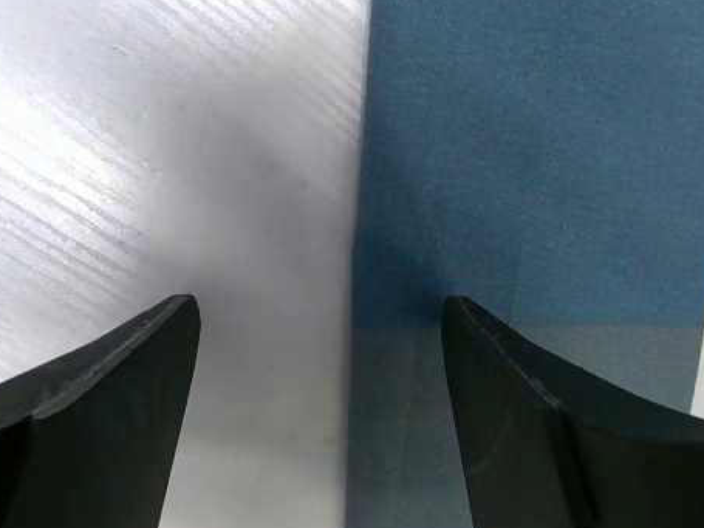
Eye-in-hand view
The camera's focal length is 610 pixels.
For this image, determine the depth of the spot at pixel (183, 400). Approx. 5.5 in.
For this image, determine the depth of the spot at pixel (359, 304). Approx. 6.0 in.
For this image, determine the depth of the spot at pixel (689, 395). Approx. 6.7 in.
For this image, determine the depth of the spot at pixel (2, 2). Approx. 4.9 in.
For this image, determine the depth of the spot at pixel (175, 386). Approx. 5.2 in.
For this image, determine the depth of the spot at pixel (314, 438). Approx. 6.4 in.
